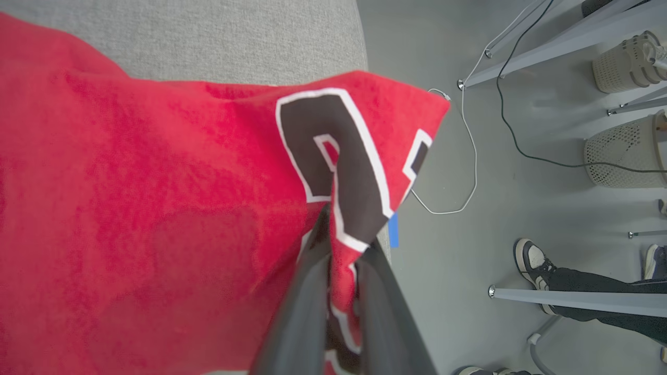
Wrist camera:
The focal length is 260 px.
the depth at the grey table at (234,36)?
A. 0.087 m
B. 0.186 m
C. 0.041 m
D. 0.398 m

B

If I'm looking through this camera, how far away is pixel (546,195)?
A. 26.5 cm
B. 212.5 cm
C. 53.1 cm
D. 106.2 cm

D

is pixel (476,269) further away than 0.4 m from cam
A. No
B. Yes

B

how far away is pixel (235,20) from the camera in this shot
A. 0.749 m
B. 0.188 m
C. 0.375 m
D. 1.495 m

B

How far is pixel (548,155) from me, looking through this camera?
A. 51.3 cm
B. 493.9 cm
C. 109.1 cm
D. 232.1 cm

C

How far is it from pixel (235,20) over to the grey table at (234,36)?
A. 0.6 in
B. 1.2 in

A

